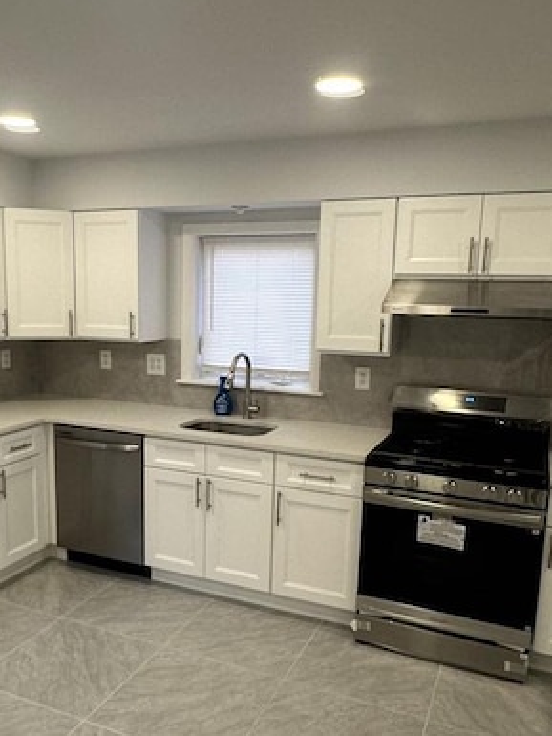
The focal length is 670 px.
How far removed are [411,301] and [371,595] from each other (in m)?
1.43

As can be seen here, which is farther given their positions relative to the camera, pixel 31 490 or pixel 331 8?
pixel 31 490

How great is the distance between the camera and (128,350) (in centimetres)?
447

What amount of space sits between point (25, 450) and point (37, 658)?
1.24 meters

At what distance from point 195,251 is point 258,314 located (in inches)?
22.8

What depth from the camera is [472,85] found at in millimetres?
2696

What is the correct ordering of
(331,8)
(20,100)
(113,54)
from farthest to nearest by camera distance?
1. (20,100)
2. (113,54)
3. (331,8)

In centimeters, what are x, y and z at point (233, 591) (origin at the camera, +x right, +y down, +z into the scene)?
(-25, 126, 367)

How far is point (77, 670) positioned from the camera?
2.87m

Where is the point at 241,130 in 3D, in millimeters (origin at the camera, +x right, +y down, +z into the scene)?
(-193, -1190, 3493)

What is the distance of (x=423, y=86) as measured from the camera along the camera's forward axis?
2721 mm

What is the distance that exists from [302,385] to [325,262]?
0.83 metres

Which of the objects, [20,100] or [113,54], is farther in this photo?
[20,100]

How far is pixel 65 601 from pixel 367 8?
310cm

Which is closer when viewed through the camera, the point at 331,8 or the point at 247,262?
the point at 331,8

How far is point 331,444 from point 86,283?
1.85 meters

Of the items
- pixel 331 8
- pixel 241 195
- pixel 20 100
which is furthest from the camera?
pixel 241 195

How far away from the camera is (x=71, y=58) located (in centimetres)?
238

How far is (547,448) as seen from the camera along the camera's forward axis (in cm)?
337

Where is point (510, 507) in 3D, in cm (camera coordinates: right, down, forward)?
(98, 60, 291)

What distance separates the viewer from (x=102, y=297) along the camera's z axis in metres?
4.11

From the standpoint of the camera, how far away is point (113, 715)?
257 centimetres

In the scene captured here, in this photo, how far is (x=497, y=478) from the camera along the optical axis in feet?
9.62
